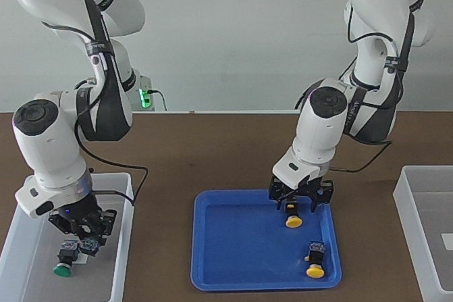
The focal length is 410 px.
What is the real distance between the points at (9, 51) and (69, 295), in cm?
134.4
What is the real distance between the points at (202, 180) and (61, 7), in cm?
52.0
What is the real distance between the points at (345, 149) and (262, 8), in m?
0.814
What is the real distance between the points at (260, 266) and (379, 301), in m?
0.272
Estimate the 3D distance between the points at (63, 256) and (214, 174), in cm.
41.6
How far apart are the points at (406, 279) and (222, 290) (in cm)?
41.9
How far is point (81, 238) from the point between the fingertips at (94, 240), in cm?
3.3
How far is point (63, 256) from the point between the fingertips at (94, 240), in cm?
8.1
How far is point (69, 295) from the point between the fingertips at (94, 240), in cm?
12.6
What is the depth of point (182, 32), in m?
1.728
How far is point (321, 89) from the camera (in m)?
0.764
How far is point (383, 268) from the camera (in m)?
0.957
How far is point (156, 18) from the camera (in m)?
1.669
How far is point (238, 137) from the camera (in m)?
1.187
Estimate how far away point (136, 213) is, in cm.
102.9
